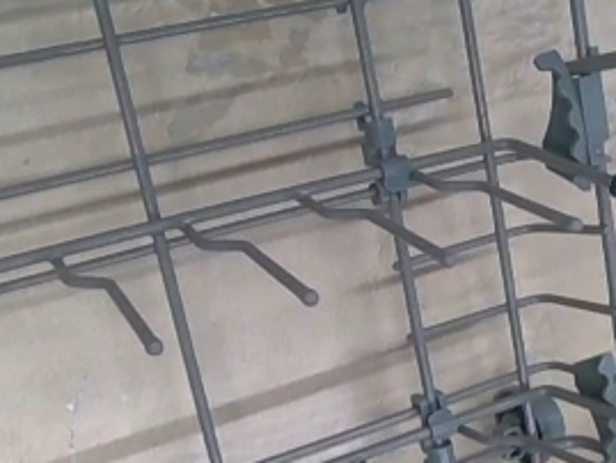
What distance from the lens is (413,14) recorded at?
378 mm

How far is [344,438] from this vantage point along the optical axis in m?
0.368

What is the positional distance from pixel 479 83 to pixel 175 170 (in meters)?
0.128

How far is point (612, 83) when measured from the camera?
0.416m

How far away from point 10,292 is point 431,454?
0.174m

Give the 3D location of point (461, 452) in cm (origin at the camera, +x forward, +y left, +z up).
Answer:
(39.0, -6.9, -9.9)

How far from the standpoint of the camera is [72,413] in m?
0.328

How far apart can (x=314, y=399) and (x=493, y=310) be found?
0.282ft

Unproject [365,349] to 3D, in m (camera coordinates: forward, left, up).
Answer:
(0.373, -0.024, -0.050)

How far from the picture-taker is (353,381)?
1.218ft

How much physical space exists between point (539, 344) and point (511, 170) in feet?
0.265

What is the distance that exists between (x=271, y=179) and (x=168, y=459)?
117mm

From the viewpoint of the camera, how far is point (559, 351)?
412mm

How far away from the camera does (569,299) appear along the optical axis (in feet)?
1.302

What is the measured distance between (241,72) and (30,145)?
0.084 meters

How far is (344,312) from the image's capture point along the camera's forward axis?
369 mm

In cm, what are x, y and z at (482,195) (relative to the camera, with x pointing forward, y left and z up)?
(39.4, -7.6, 1.4)

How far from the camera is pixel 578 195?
0.411 metres
